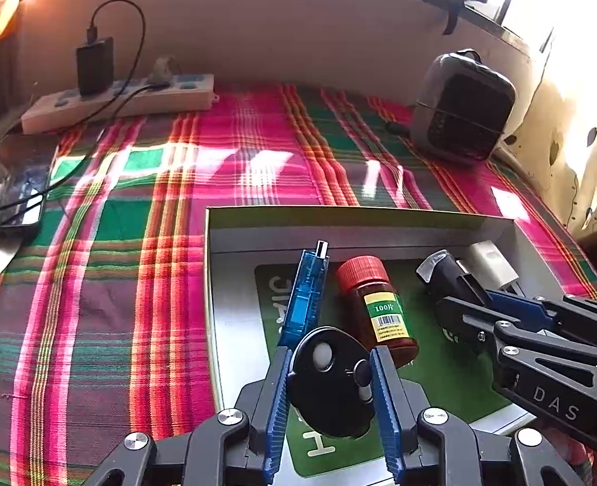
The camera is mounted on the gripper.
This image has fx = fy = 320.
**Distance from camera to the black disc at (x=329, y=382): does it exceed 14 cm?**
No

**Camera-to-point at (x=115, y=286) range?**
The depth of the point at (x=115, y=286) is 16.0 cm.

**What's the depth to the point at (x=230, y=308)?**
Looking through the camera, the point at (x=230, y=308) is about 16.3 cm away.

